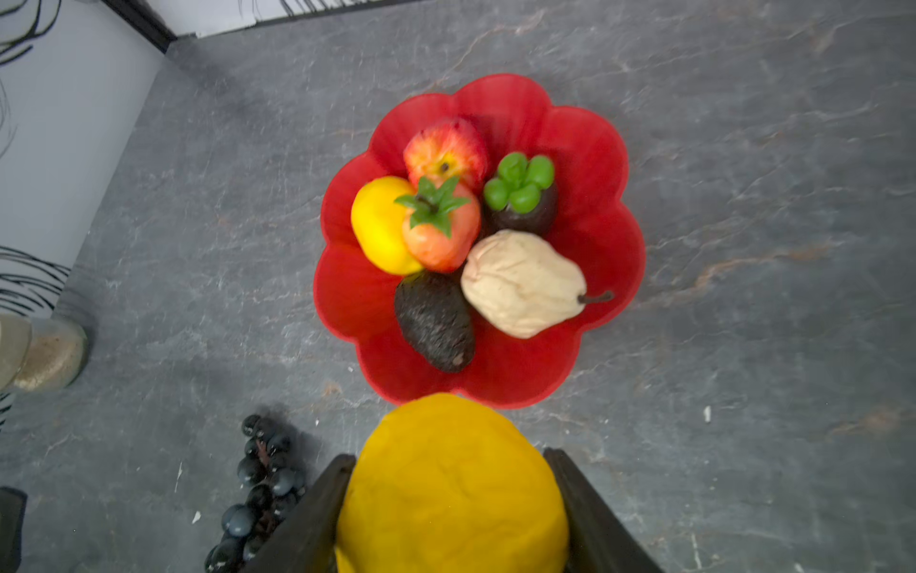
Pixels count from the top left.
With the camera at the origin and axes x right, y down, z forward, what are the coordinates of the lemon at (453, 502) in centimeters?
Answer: (0.1, 4.1, 6.5)
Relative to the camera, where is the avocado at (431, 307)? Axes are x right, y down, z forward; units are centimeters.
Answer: (-1.2, 1.5, 22.1)
